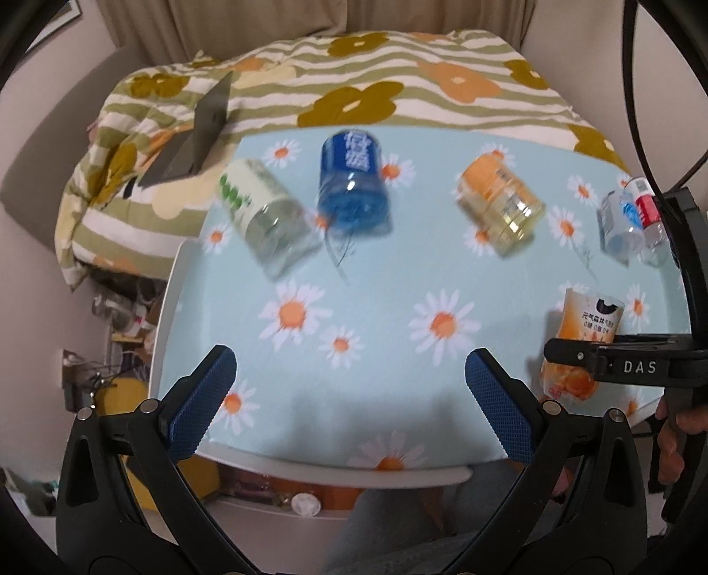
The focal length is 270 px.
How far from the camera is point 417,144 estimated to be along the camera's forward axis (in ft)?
1.046

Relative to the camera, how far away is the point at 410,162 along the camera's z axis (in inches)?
12.02

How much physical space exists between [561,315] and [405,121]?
1.786ft

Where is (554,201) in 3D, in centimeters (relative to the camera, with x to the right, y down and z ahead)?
(25.9, -8.9, 27.1)

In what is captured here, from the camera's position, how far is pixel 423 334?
0.223 metres

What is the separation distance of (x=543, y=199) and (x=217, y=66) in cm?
148.4

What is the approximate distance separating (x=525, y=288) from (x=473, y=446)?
0.157 metres

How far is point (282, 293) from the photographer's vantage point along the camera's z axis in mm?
249

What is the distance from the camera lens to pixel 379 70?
69.9cm

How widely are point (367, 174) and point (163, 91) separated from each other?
1.035m

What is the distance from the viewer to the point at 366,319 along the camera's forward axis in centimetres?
23.3

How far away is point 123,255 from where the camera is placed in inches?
23.75

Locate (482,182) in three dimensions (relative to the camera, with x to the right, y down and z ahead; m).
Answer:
(0.122, -0.082, 0.226)

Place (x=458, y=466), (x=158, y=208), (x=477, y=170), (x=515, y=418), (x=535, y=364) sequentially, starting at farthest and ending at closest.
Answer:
1. (x=158, y=208)
2. (x=477, y=170)
3. (x=535, y=364)
4. (x=458, y=466)
5. (x=515, y=418)

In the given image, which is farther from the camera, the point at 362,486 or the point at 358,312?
the point at 358,312

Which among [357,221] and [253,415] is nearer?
[253,415]

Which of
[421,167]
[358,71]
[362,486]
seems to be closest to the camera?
[362,486]

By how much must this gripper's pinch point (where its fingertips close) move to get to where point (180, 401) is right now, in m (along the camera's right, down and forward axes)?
(-0.055, 0.007, -0.063)

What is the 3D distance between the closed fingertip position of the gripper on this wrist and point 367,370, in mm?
97

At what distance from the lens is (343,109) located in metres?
0.653

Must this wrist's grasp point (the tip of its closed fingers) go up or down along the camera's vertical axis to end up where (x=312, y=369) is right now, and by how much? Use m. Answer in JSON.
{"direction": "down", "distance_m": 0.049}

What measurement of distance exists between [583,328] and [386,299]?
173mm

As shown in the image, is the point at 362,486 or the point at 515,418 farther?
the point at 362,486

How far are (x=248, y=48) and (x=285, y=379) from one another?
1606 mm

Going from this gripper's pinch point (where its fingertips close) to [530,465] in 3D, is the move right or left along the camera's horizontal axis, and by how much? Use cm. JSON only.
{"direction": "right", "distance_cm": 4.6}

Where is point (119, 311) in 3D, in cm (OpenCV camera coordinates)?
(-95.6, 16.8, 80.5)

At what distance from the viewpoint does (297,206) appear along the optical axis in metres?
0.237
